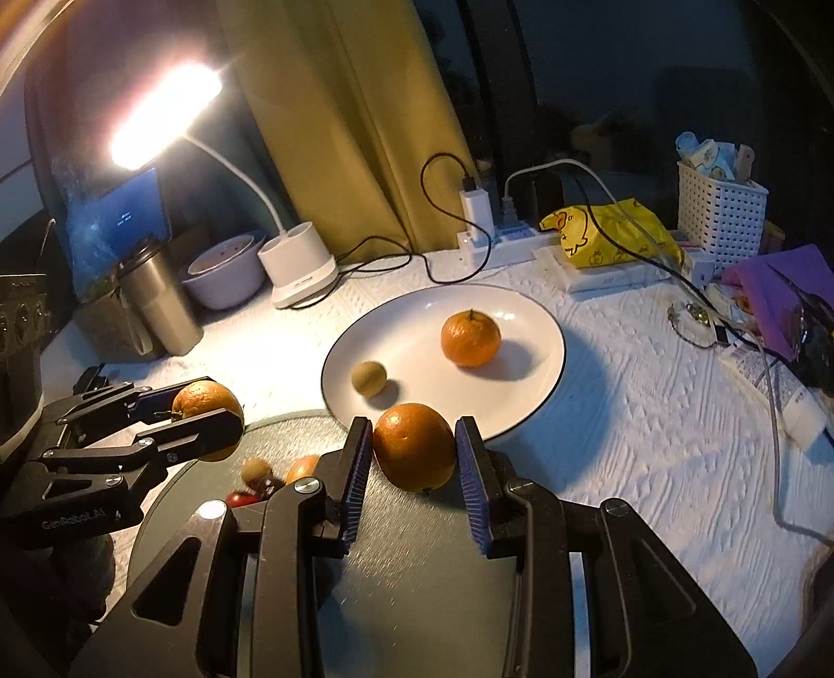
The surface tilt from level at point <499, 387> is 3°.
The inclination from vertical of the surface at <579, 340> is 90°.
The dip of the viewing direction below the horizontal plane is 37°.
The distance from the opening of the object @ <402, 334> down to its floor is 2.2 centimeters.
